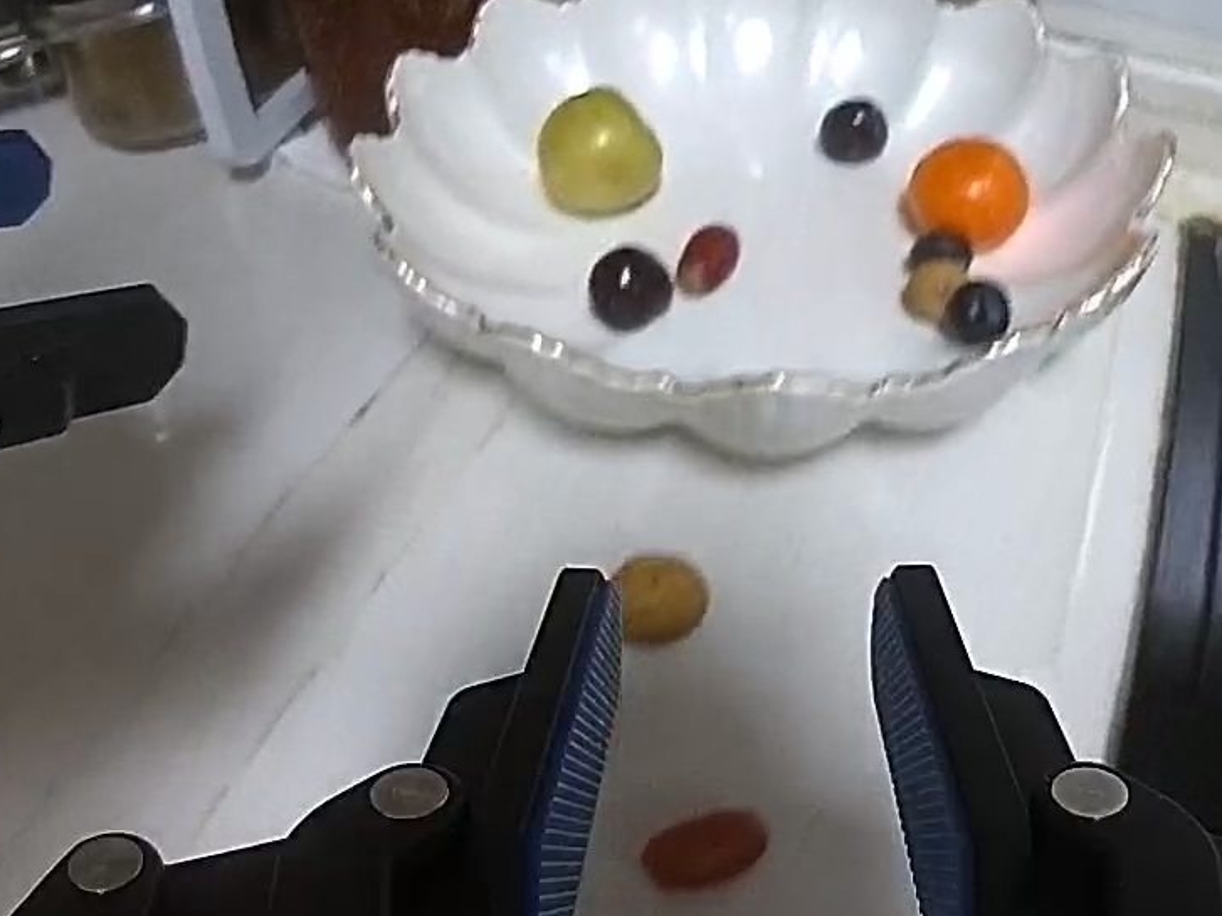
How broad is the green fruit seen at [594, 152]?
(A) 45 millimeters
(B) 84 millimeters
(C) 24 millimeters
A

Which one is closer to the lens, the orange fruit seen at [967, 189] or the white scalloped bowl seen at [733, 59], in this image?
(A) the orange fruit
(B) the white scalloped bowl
A

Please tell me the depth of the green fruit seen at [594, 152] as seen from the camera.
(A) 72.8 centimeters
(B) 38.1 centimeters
B

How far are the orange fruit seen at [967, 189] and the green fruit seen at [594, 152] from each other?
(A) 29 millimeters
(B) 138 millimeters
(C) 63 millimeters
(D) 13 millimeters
B

